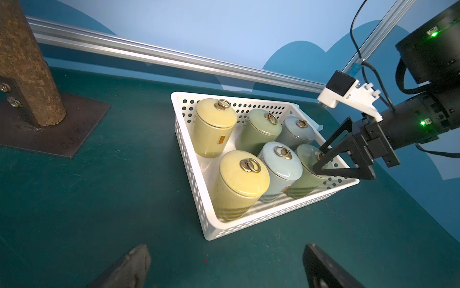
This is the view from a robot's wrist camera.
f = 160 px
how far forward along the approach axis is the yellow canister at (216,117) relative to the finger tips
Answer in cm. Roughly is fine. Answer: 22 cm.
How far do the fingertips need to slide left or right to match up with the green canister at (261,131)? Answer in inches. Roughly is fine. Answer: Right 3 in.
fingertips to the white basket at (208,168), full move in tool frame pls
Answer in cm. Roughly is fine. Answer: Left 4 cm, down 8 cm and forward 21 cm.
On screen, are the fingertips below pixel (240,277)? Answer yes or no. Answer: No.
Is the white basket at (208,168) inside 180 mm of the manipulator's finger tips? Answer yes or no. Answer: No.
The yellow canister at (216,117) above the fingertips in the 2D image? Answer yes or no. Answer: Yes.
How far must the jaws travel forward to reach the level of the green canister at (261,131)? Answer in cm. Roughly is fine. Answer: 24 cm.
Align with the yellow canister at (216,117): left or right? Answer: Left.
